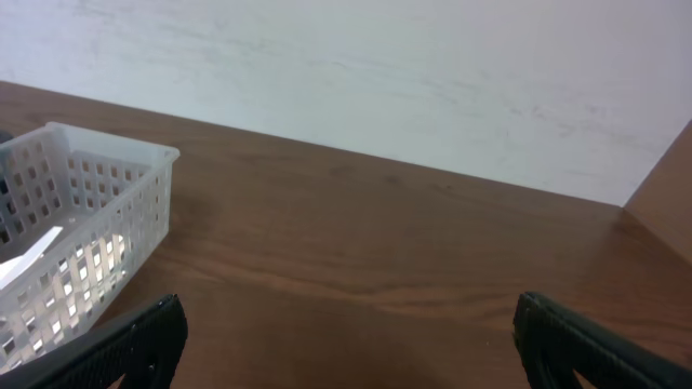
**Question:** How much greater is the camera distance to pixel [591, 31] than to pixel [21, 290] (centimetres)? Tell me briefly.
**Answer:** Compared with pixel [21, 290], pixel [591, 31] is farther from the lens by 32.7 centimeters.

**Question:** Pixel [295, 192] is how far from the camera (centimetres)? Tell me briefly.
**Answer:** Along the camera's viewing axis, pixel [295, 192] is 47.2 centimeters out.

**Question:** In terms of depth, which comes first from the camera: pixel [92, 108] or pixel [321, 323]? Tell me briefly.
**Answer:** Looking at pixel [92, 108] and pixel [321, 323], what sits nearer the lens is pixel [321, 323].

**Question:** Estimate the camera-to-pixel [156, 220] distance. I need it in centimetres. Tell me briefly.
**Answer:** The depth of pixel [156, 220] is 32.2 centimeters.

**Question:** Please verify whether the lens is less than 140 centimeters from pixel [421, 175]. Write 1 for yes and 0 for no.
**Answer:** 1

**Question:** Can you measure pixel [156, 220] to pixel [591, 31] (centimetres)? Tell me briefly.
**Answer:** The distance from pixel [156, 220] to pixel [591, 31] is 63.1 centimeters.

